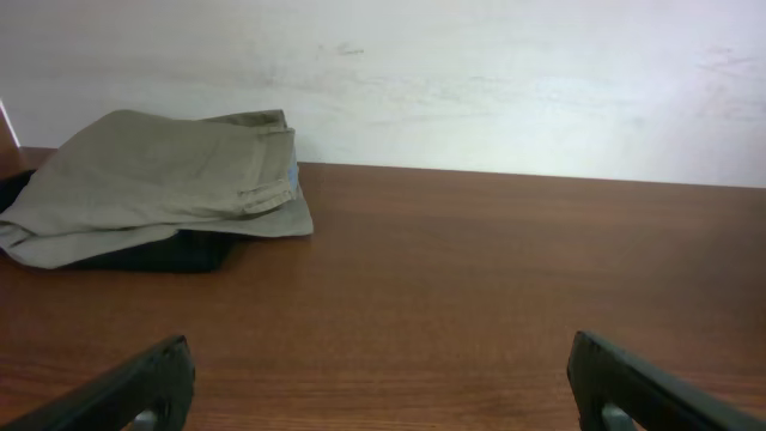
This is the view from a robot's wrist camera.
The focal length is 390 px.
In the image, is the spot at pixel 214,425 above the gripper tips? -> No.
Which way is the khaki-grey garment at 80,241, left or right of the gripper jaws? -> From the hand's current position, the khaki-grey garment at 80,241 is to the left.
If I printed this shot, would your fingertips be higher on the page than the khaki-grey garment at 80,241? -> No.
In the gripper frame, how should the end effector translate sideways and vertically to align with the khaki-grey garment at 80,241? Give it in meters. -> In gripper coordinates, pointing the fingers straight at the khaki-grey garment at 80,241 calls for a shift of 0.279 meters left and 0.104 meters down.
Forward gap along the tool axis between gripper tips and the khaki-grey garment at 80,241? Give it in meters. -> Measured along the approach axis, the fingertips are short of the khaki-grey garment at 80,241 by 0.236 meters.
